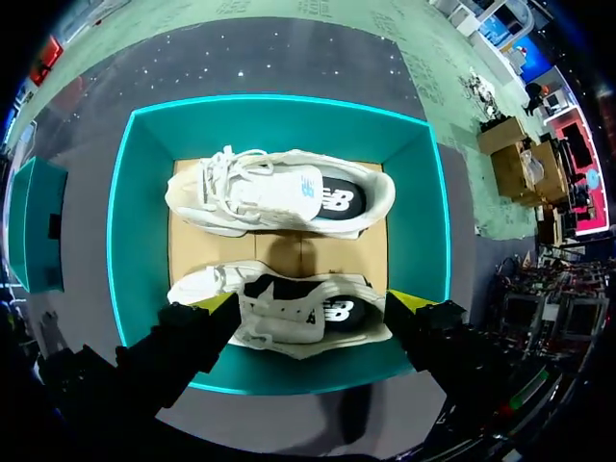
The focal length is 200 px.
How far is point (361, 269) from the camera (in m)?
0.309
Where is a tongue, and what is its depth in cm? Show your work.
Position in the image: (292, 192)
Endpoints: (230, 193), (321, 193)
Apparent span = 321 - 230 = 91 px
Real span: about 10.0 cm
Depth = focal length * real span / apparent span = 200 * 10.0 / 91 = 22.0 cm
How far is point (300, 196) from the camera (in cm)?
22.1
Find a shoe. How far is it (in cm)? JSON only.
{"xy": [232, 194], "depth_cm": 20.3}
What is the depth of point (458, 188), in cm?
38.6
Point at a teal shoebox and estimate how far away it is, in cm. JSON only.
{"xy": [166, 134], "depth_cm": 19.8}
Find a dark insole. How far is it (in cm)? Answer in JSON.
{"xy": [343, 196], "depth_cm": 26.9}
